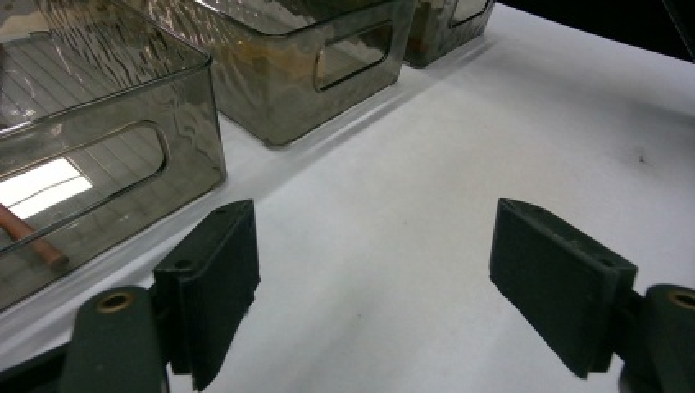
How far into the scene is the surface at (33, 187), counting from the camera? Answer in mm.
Roughly 191 mm

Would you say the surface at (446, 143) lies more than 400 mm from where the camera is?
No

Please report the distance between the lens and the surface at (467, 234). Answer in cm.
Roughly 20.7 cm

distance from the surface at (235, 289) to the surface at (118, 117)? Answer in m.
Roughly 0.100 m

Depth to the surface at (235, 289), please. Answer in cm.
Roughly 8.2 cm

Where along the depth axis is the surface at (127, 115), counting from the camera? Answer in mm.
Roughly 141 mm

